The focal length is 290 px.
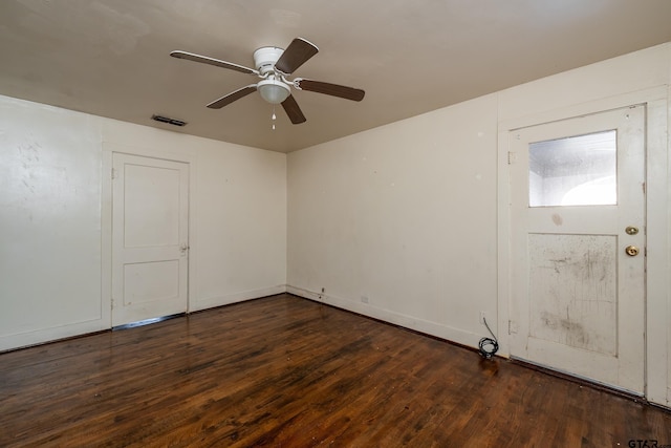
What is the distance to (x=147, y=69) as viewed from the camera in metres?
2.37

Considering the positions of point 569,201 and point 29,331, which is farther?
point 29,331

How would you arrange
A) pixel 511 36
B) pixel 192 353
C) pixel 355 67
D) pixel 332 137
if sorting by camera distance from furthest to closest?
pixel 332 137, pixel 192 353, pixel 355 67, pixel 511 36

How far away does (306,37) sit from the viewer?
6.42 ft

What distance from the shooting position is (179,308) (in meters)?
4.09

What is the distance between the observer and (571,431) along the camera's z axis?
1.83 meters

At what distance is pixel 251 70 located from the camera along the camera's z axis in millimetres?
1884

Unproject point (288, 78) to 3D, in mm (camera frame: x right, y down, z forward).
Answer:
(-390, -1219, 2428)

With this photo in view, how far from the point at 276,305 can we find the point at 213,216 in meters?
1.67

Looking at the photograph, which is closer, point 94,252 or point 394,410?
point 394,410

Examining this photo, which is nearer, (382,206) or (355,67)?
(355,67)

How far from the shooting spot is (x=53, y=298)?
3184 mm

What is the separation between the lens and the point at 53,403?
2.11 metres

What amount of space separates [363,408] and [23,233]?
378cm

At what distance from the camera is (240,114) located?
3361 millimetres

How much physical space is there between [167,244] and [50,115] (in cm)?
186

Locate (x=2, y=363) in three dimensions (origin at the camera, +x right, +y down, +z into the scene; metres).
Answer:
(-3.09, 1.29, 2.69)

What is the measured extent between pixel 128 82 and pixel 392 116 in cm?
268

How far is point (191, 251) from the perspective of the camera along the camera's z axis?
4.20m

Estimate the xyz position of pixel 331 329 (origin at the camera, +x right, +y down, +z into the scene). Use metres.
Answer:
(-0.04, 1.28, 3.50)

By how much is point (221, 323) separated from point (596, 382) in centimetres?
382

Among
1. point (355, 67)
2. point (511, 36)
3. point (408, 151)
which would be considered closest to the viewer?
point (511, 36)

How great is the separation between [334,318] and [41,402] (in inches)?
110
